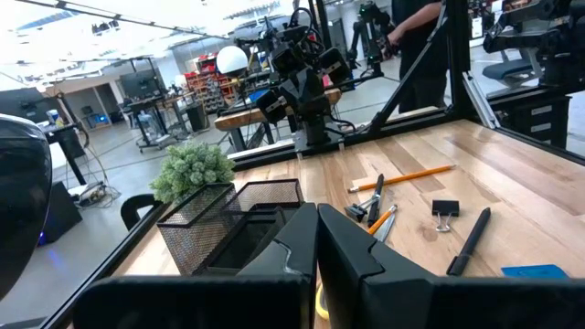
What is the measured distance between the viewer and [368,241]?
74 millimetres

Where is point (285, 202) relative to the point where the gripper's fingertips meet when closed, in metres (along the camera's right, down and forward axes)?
(-0.026, 0.044, 0.424)

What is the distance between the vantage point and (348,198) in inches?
19.61

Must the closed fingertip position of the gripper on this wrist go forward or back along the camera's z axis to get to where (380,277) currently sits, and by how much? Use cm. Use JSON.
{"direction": "back", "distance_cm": 5.3}

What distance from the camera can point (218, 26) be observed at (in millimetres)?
4326

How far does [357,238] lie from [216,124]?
1.802 m

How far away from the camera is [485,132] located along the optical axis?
610 mm

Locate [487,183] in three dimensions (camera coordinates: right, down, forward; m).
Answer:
(0.284, 0.023, 0.431)

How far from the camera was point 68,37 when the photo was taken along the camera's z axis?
423.2 cm

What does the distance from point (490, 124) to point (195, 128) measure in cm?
524.3

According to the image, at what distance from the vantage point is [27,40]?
13.517 ft

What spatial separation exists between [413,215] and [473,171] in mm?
155

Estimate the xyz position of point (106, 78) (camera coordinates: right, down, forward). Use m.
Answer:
(-2.919, -1.384, 4.550)

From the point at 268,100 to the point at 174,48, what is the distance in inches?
177.34

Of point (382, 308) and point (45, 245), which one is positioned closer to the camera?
point (382, 308)

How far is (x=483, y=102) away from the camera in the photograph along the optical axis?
0.650 meters

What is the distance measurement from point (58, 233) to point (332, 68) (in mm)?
3654

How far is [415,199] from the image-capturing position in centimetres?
44.2

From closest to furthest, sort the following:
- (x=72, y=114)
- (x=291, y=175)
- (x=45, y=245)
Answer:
(x=291, y=175) → (x=45, y=245) → (x=72, y=114)

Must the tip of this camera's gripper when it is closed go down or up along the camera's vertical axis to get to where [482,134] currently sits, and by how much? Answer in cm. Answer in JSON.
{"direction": "up", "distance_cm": 8.5}

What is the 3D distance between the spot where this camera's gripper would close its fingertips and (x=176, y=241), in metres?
0.294

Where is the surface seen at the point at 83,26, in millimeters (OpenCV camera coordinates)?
(-3036, -2033, 4211)

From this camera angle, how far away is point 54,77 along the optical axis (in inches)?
171.41

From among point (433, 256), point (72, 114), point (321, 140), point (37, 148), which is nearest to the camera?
point (37, 148)

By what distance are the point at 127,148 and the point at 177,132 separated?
89.4cm

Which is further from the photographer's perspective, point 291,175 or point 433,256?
point 291,175
